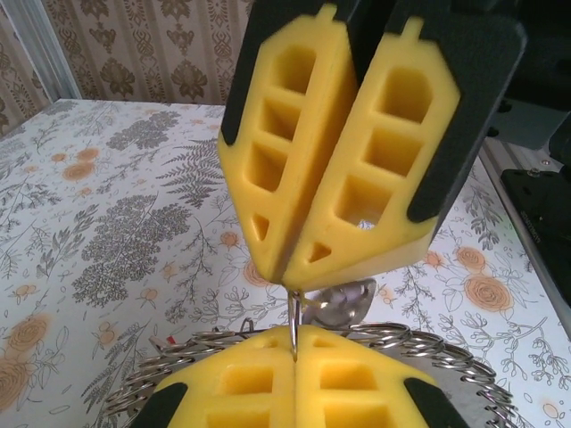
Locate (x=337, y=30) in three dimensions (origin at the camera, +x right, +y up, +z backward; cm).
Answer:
(1.1, 4.0, -7.5)

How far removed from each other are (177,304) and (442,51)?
0.292m

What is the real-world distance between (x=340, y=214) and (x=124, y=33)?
0.675 meters

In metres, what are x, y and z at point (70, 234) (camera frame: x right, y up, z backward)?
(-0.234, -0.022, -0.370)

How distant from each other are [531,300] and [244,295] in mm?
253

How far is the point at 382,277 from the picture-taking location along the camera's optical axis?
0.323m

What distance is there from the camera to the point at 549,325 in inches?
11.15

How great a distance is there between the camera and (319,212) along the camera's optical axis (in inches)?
3.07

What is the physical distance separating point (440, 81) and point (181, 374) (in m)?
0.076

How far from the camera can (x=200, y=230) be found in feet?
1.221

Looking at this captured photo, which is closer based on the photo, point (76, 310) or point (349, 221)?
point (349, 221)

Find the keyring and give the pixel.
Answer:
(419, 343)

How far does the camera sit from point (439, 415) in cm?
5.4

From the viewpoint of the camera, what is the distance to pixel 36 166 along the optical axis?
0.469 m

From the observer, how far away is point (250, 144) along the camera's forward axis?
3.36 inches

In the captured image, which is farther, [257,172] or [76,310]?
[76,310]

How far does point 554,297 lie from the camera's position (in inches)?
11.98

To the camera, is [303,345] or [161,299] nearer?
[303,345]
